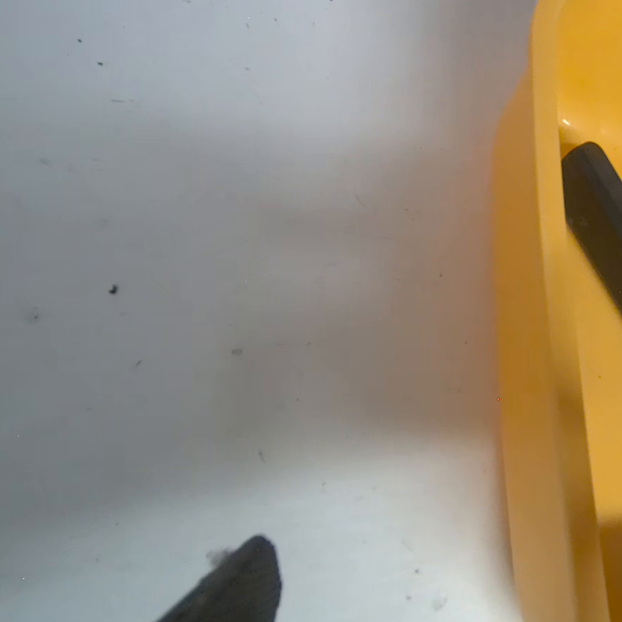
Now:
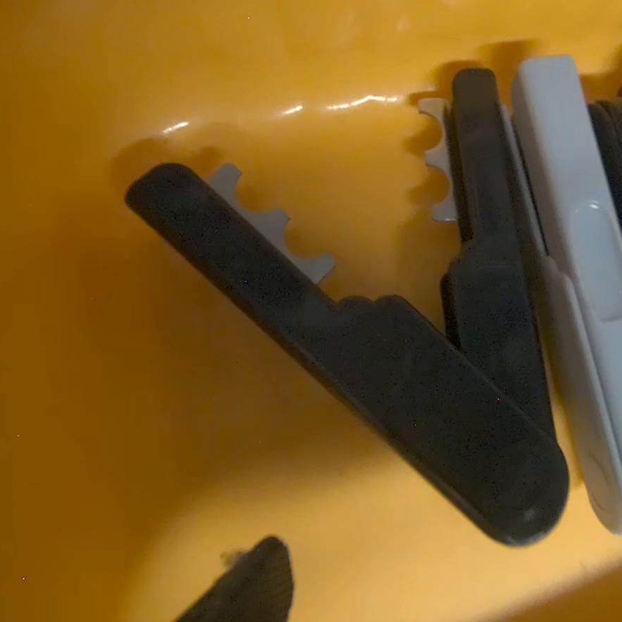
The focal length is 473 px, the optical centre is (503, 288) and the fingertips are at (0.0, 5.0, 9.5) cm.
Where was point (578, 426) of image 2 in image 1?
out of view
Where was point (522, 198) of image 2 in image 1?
out of view
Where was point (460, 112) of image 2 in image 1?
out of view
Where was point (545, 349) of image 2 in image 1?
out of view
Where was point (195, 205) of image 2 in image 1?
[610, 173]
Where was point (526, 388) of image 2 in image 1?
out of view
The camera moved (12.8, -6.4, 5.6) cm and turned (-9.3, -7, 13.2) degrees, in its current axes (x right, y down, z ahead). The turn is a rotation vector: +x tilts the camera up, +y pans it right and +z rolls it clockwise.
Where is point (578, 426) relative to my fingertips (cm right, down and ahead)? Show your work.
Match in image 1: out of view, so can't triangulate
Depth ≈ 14.7 cm
Right of the camera ≈ 2.3 cm
Down from the camera ≈ 4.0 cm
Offset = (right, down, depth) - fingertips = (2.3, 4.0, 14.7) - (0.0, 5.0, 9.5) = (2.3, -1.0, 5.2) cm
Is that point where the fingertips would close? no
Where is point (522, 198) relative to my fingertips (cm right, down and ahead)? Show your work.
Match in image 1: out of view, so can't triangulate
Depth ≈ 15.5 cm
Right of the camera ≈ 0.6 cm
Down from the camera ≈ -2.8 cm
Offset = (right, down, depth) - fingertips = (0.6, -2.8, 15.5) - (0.0, 5.0, 9.5) = (0.6, -7.8, 6.0) cm
Is that point where the fingertips would close? no
